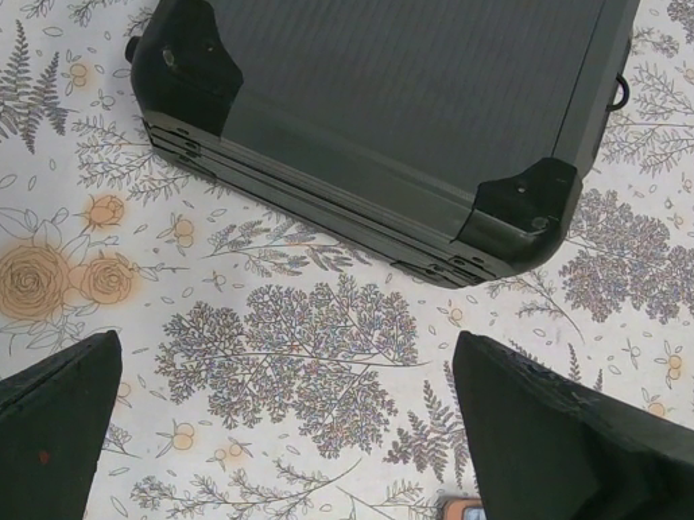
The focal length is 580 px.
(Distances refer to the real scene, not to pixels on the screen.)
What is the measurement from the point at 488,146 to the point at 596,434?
195mm

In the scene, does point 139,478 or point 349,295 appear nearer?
point 139,478

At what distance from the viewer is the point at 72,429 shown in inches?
4.33

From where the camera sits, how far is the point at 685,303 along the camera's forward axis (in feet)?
1.368

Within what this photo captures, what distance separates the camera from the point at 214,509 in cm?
31.4

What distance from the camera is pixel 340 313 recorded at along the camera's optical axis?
1.142ft

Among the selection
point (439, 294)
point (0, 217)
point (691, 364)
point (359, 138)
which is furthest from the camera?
point (691, 364)

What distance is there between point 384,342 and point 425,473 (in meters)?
0.082

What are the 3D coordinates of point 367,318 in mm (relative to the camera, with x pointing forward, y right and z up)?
(352, 11, -36)

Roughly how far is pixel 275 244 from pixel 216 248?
0.115ft

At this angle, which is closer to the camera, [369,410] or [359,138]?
[359,138]

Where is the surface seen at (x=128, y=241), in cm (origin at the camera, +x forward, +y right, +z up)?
(32.0, -12.4, 1.0)

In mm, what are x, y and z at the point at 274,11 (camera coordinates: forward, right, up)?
(254, -32, 109)

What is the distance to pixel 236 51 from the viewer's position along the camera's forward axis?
247 mm

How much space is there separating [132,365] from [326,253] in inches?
5.09

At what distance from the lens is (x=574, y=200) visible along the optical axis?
27.3 centimetres

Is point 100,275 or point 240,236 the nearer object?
point 100,275

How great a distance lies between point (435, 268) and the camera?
32.3 centimetres

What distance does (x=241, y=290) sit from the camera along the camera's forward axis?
334 mm

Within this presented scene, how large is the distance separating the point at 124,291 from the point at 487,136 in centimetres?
20.7

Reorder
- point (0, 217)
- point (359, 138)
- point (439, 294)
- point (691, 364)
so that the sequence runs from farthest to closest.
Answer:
point (691, 364)
point (439, 294)
point (0, 217)
point (359, 138)

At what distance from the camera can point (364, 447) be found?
34.1 cm

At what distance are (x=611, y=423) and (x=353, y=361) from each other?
0.262 metres
